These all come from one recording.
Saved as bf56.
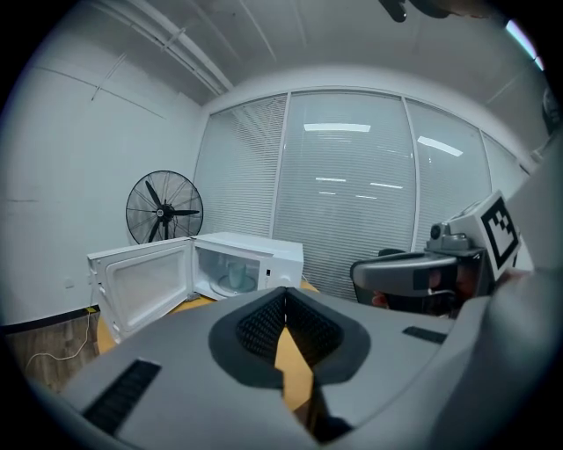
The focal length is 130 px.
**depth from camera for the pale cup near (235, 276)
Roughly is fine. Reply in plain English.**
It's roughly 51 cm from the lens.

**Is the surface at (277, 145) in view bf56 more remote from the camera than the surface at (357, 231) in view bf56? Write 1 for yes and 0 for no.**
1

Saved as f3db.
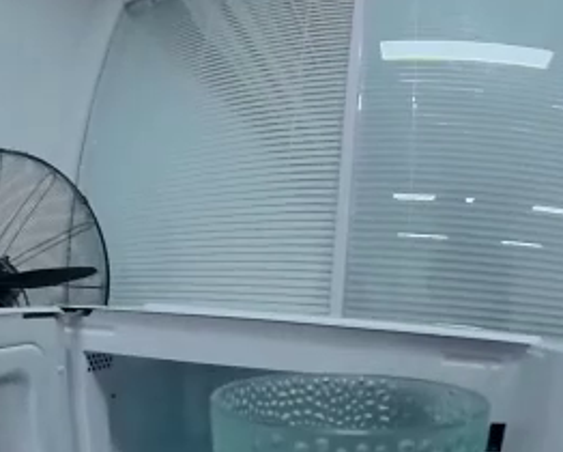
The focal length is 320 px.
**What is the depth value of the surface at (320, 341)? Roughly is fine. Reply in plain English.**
19 cm.

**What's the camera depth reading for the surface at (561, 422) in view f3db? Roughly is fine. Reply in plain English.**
Approximately 12 cm.

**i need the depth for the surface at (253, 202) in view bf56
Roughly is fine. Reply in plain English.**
111 cm.

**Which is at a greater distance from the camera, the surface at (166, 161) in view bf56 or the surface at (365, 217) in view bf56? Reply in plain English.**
The surface at (166, 161) in view bf56 is farther.

